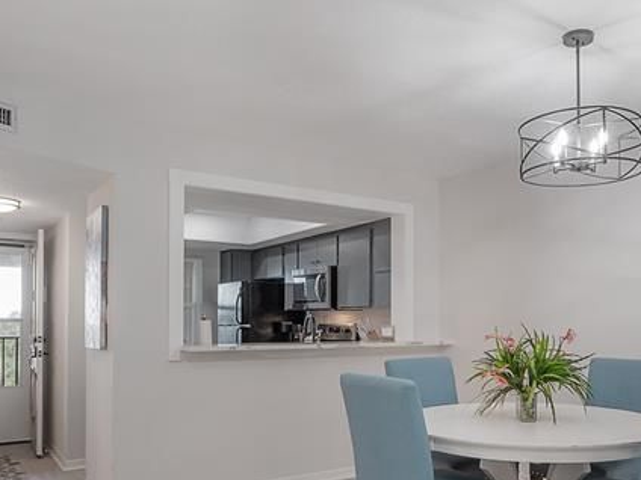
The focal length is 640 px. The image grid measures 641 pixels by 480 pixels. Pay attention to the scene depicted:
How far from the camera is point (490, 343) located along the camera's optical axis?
15.2 feet

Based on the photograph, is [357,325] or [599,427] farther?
[357,325]

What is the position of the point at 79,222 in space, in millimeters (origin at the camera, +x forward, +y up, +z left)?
(5231, 79, 1760)

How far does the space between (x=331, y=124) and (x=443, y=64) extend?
1.10m

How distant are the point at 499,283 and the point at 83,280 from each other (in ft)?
10.2

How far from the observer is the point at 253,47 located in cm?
307

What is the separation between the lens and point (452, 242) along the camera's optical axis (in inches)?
201

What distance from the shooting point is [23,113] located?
3.70 m

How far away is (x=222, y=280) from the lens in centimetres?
852

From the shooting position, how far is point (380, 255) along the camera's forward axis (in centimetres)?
572

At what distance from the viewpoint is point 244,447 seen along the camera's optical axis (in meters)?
4.19

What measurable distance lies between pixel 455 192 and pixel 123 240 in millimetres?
2521

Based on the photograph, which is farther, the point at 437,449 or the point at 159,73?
the point at 159,73

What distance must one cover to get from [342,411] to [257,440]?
0.69 meters

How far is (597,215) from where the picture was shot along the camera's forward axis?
3908 millimetres

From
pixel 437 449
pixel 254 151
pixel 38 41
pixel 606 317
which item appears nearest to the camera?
pixel 437 449

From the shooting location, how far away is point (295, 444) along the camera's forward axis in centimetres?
440

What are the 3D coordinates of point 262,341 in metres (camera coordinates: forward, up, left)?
(6.09, -0.98, 0.51)

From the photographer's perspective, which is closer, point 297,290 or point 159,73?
point 159,73

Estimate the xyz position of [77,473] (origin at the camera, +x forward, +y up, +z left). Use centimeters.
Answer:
(504, -182, 184)

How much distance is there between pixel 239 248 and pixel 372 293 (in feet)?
9.65

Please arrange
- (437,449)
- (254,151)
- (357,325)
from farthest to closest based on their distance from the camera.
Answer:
(357,325)
(254,151)
(437,449)

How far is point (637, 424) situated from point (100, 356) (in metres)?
3.16
